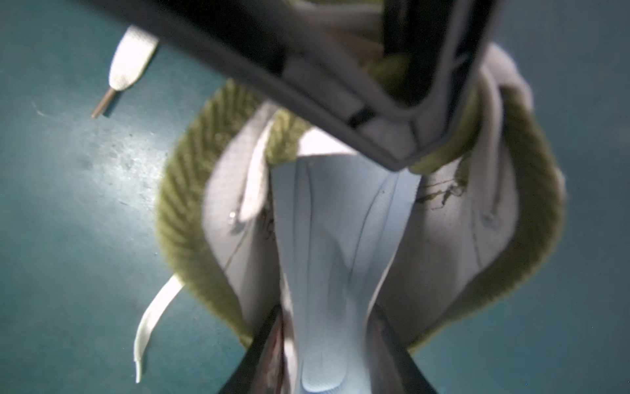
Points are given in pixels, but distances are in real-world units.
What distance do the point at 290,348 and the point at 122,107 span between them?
142mm

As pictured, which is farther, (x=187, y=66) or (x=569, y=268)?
(x=569, y=268)

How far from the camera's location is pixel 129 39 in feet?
0.369

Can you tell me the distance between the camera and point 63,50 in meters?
0.111

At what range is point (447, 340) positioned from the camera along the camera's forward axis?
7.38 inches

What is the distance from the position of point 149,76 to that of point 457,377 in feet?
1.033

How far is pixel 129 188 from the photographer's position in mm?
129

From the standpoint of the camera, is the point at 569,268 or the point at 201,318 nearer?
the point at 201,318

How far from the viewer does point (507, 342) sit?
0.646 feet

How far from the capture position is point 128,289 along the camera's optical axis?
14.3 centimetres

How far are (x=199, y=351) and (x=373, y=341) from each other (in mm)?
146

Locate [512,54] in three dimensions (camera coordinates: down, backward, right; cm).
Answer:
(-8.1, -13.8, 12.1)

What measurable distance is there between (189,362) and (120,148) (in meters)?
0.145

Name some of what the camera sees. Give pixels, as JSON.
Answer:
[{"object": "pale insole", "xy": [340, 238]}]

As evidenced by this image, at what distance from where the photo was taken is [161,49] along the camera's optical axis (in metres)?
0.116

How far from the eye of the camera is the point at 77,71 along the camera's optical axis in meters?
0.114

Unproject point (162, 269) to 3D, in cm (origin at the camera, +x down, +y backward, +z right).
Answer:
(4.6, -14.3, -10.1)

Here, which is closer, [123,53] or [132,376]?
[123,53]
